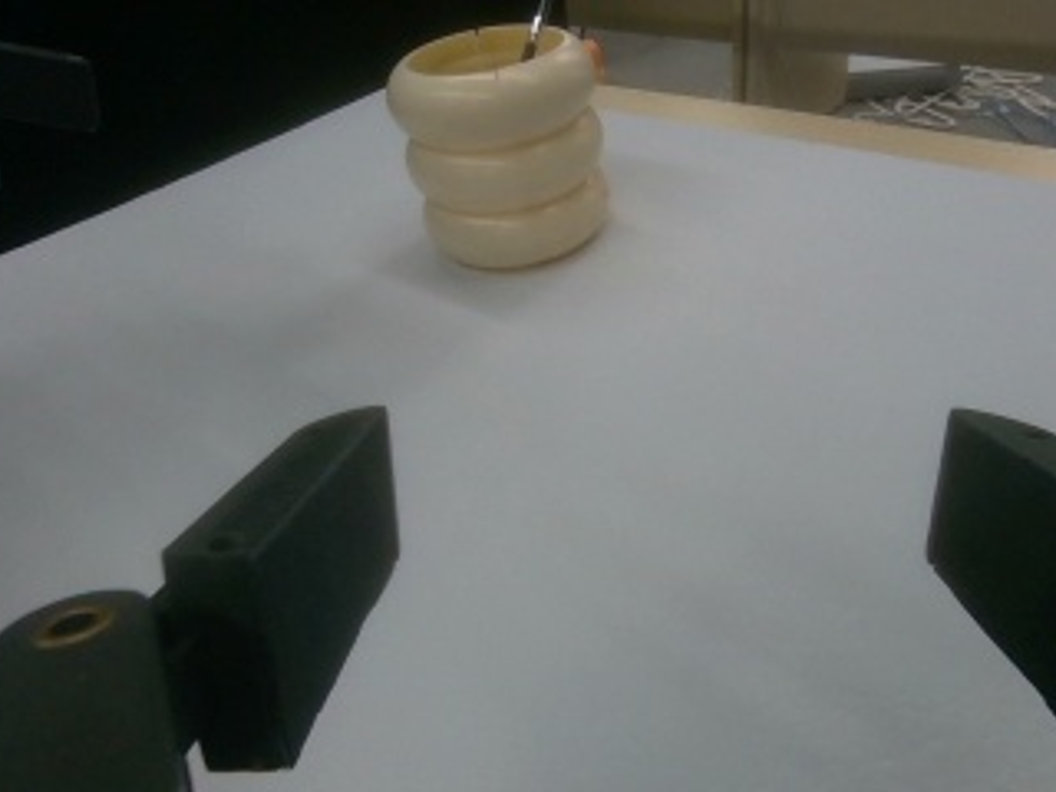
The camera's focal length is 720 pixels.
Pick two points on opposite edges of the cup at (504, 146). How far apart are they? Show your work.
Real span ≈ 9.6 cm
Opposite edges: (412, 170), (597, 124)
Span in pixels = √((597 - 412)² + (170 - 124)²) = 191 px
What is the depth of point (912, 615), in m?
0.209
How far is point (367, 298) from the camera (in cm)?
37.5
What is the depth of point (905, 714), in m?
0.188
